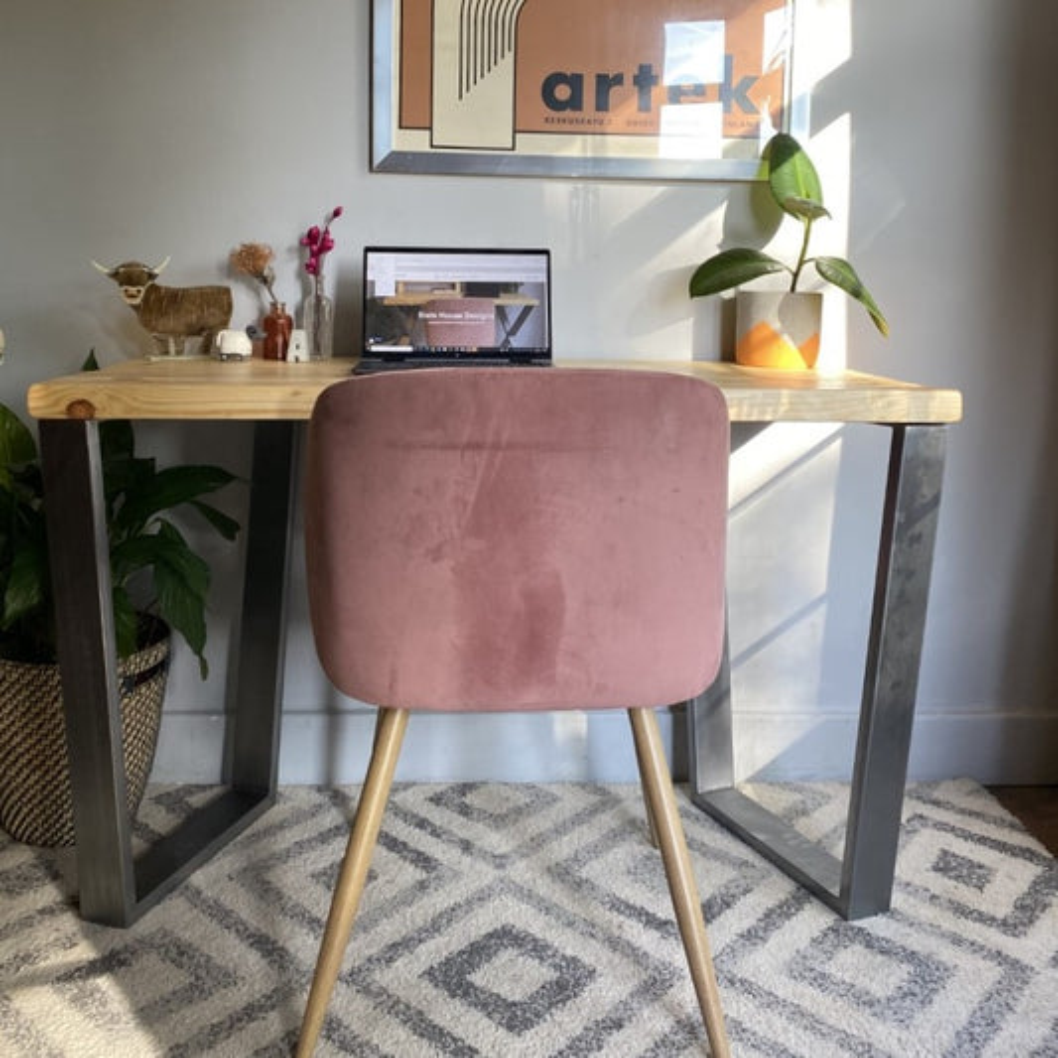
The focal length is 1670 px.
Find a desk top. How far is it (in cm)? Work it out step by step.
Position in the image: (306, 382)
Endpoints: (36, 390), (957, 397)
Span in the image = √((957 - 36)² + (397 - 390)²) = 921 px
Physical span ≈ 125.8 cm
Depth = focal length × physical span / span in the image = 1670 × 125.8 / 921 = 228.1 cm
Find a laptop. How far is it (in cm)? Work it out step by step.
Position in the image: (455, 308)
Endpoints: (364, 310), (550, 304)
Span in the image = √((550 - 364)² + (310 - 304)²) = 186 px
Physical span ≈ 29.4 cm
Depth = focal length × physical span / span in the image = 1670 × 29.4 / 186 = 264.0 cm
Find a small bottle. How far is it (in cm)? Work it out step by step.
Position in the image: (318, 322)
Endpoints: (316, 276), (320, 358)
Span in the image = √((320 - 316)² + (358 - 276)²) = 82 px
Physical span ≈ 13.1 cm
Depth = focal length × physical span / span in the image = 1670 × 13.1 / 82 = 266.8 cm
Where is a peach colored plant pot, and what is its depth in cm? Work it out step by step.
Position in the image: (777, 328)
Endpoints: (735, 324), (818, 332)
Span in the image = √((818 - 735)² + (332 - 324)²) = 83 px
Physical span ≈ 13.3 cm
Depth = focal length × physical span / span in the image = 1670 × 13.3 / 83 = 267.6 cm
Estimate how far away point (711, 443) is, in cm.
204.0
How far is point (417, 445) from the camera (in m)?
2.00
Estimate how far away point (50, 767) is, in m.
2.59
